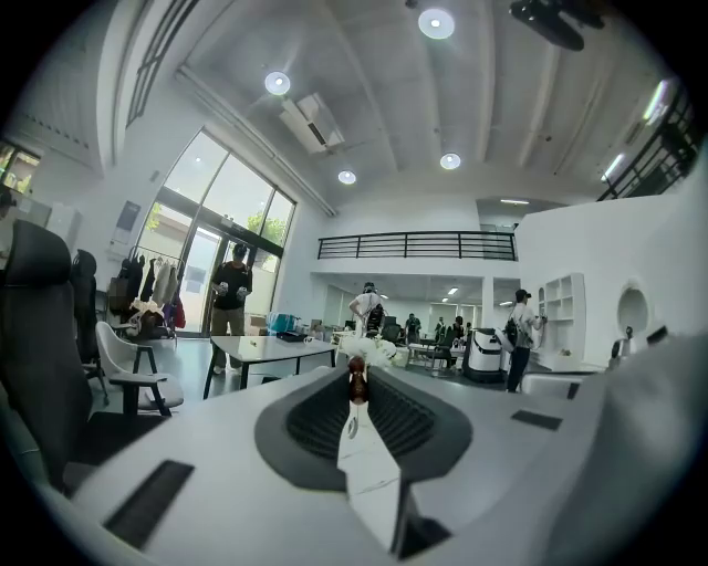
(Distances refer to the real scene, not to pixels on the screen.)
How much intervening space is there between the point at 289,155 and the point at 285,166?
523 millimetres

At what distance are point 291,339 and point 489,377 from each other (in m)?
3.574

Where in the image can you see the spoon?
(356, 383)

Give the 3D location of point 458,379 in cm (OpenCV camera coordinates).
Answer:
(210.8, 193.3, 280.4)

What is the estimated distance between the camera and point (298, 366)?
6.716ft

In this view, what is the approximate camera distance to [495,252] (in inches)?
143.39

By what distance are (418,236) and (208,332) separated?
232.62 inches

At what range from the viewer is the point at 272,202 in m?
4.405

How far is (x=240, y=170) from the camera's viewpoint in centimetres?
333.7

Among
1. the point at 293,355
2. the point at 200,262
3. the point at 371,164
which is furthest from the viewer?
the point at 371,164

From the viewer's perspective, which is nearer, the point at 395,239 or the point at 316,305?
the point at 395,239

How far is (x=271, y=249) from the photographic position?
4.455 m

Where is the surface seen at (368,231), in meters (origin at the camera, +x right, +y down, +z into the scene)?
(0.465, -1.726, 5.252)

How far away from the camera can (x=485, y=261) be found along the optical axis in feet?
11.713

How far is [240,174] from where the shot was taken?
3.361 meters

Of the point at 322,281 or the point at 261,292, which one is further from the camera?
the point at 322,281

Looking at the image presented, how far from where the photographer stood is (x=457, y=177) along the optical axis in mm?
4327

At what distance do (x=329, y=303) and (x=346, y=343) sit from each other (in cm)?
637.9
